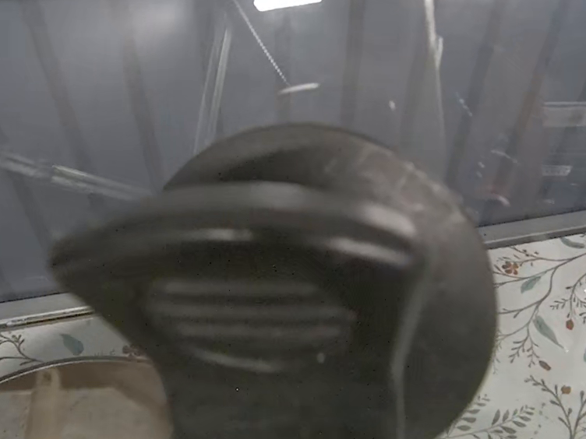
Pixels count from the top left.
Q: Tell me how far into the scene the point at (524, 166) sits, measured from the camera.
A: 54 centimeters
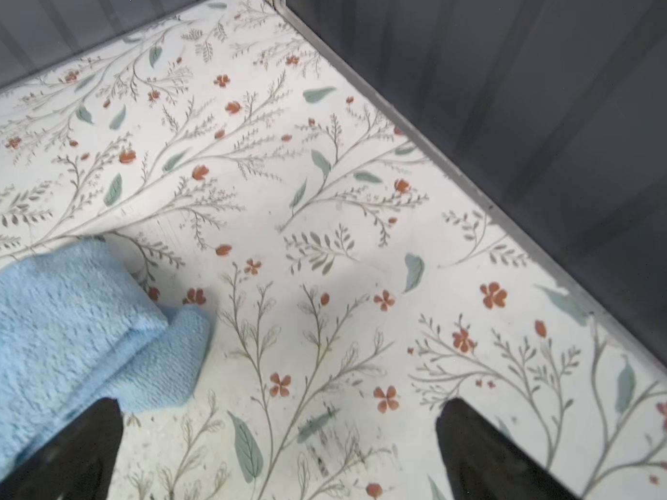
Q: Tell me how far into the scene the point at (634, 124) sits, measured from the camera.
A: 20 centimeters
